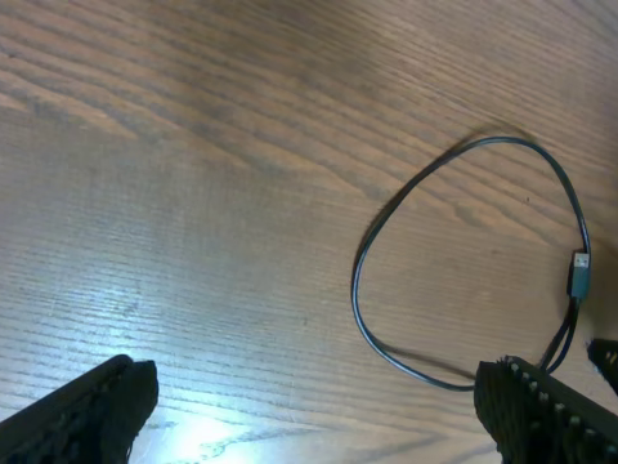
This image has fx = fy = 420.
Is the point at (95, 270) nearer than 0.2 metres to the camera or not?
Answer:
No.
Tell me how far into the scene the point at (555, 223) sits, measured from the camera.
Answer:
Approx. 0.368 metres.
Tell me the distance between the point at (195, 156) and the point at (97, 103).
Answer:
Approx. 0.065 metres.
